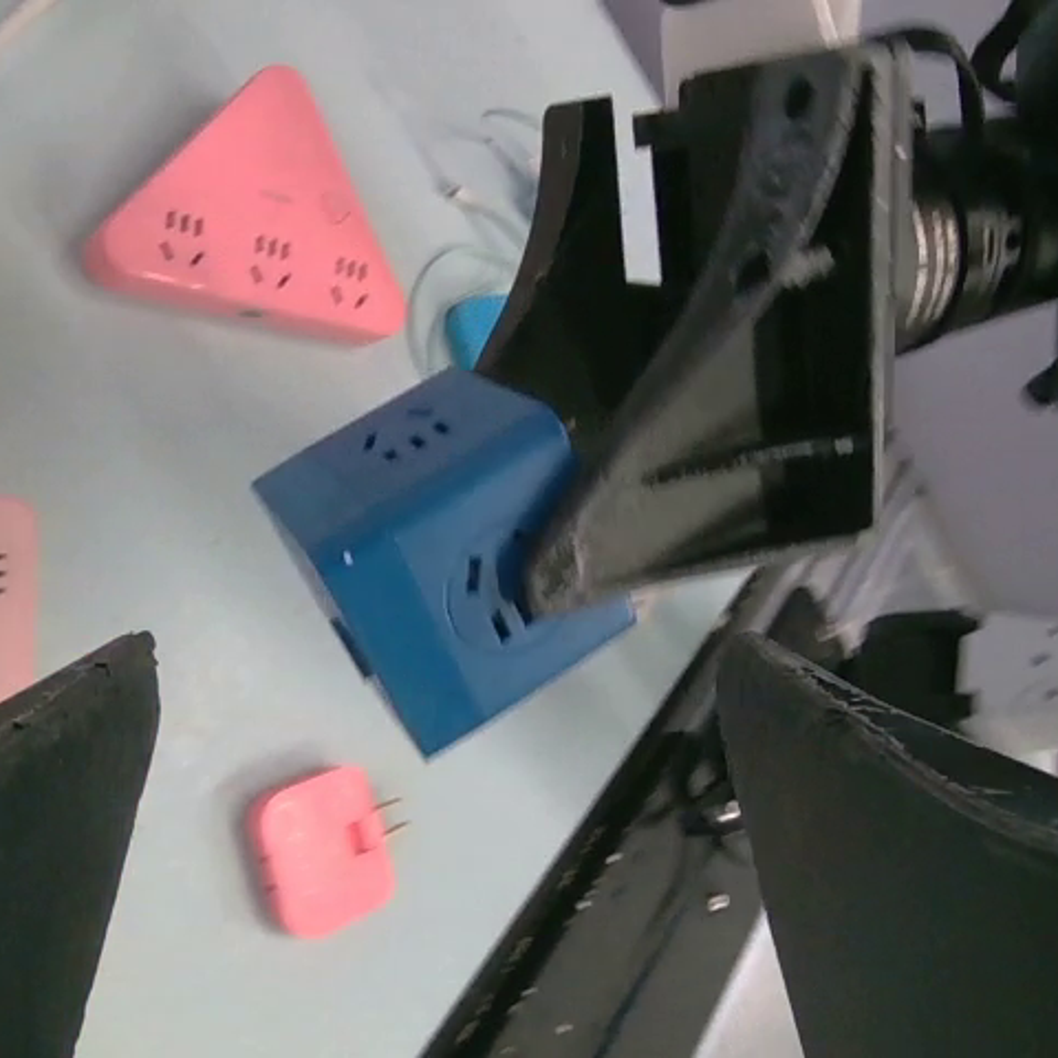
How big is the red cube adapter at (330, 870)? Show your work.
Actual size ≈ 6.5 cm
Endpoints: (301, 781), (348, 922)
Size in pixels = √((348 - 301)² + (922 - 781)²) = 149 px
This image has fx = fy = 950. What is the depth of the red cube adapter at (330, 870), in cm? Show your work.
Distance from the camera = focal length · actual size / size in pixels = 950 · 6.5 / 149 = 41.4 cm
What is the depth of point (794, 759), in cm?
11.4
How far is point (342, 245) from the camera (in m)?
0.456
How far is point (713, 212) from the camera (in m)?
0.227
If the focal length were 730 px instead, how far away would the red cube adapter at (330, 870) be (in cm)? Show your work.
Distance from the camera = focal length · actual size / size in pixels = 730 · 6.5 / 149 = 31.8 cm
